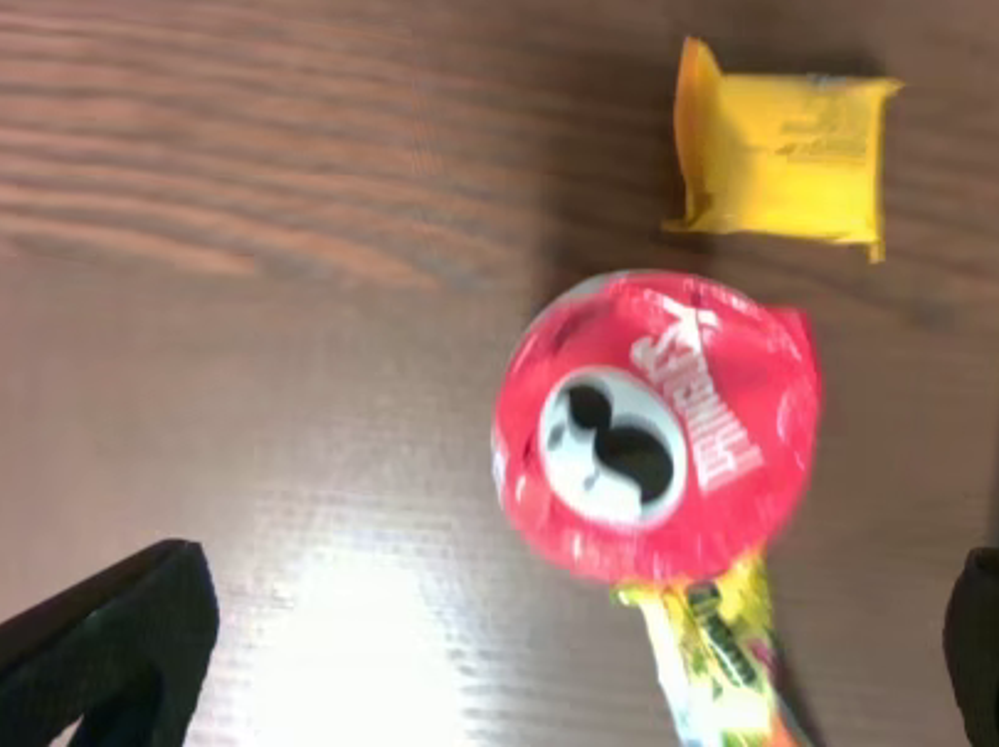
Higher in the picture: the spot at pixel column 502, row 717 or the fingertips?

The fingertips.

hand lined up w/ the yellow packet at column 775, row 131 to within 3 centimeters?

No.

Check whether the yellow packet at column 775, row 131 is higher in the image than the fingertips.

Yes.

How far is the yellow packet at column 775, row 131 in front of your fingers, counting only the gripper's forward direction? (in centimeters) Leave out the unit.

18.1

